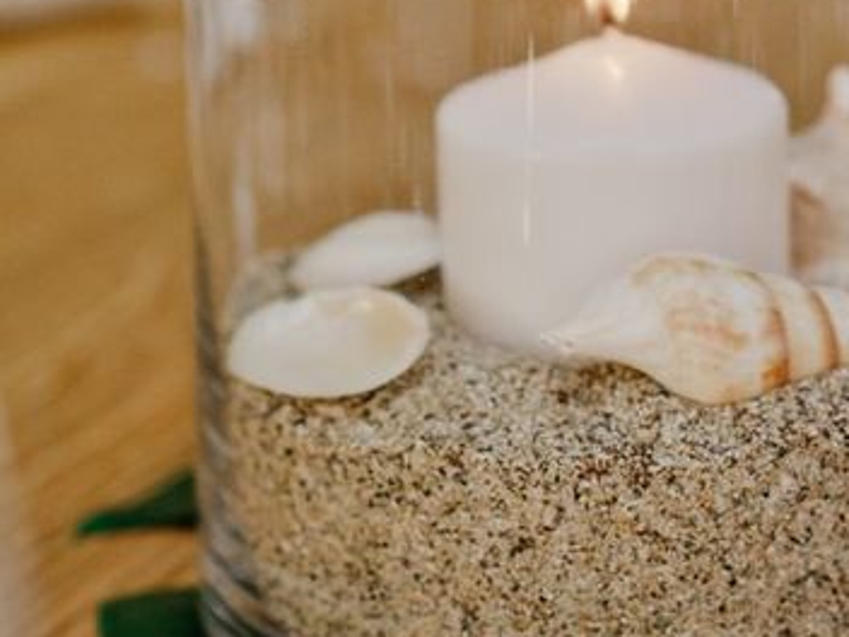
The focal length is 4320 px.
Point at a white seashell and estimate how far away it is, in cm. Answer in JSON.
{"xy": [746, 329], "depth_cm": 70.4}
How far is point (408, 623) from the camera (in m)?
0.72
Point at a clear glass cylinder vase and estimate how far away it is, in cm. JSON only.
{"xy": [640, 196], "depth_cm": 71.5}
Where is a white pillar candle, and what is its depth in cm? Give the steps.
Location: (601, 174)
Endpoints: (442, 237), (780, 102)
Span in the image = sqrt((780 - 442)^2 + (237 - 102)^2) = 364 px
Physical span ≈ 6.0 cm
Distance = focal length * physical span / span in the image = 4320 * 6.0 / 364 = 71.2 cm
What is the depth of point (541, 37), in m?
0.71
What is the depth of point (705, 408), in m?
0.70
